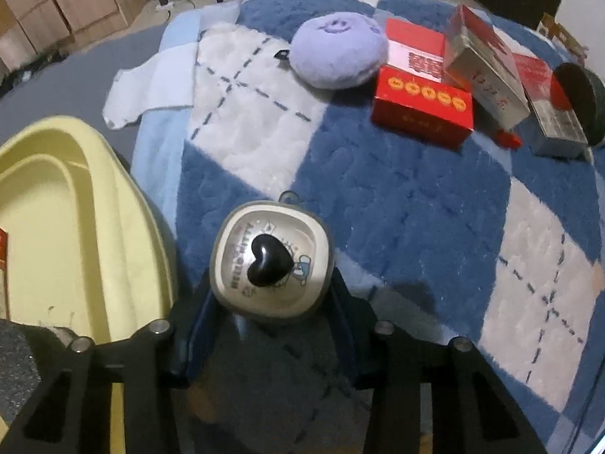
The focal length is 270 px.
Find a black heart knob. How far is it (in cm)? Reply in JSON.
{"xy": [271, 265], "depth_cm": 8.8}
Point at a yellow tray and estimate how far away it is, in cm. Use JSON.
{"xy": [95, 198], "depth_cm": 10.5}
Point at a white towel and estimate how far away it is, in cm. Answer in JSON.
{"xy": [148, 95], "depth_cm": 16.3}
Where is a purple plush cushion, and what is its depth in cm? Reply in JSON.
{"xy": [337, 51], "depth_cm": 12.1}
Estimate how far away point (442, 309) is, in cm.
10.4
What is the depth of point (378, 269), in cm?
11.4
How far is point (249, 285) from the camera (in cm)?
8.9
